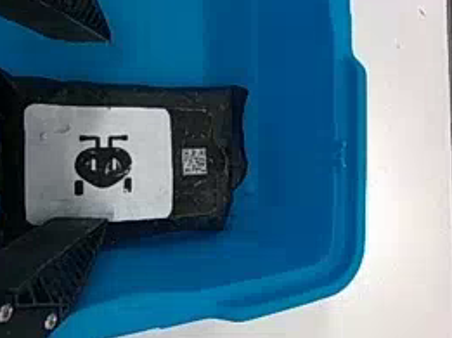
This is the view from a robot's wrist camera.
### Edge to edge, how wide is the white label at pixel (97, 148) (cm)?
6.5

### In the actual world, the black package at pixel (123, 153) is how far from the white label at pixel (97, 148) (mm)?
12

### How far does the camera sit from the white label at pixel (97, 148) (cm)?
17.5

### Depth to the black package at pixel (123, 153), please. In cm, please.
18.0

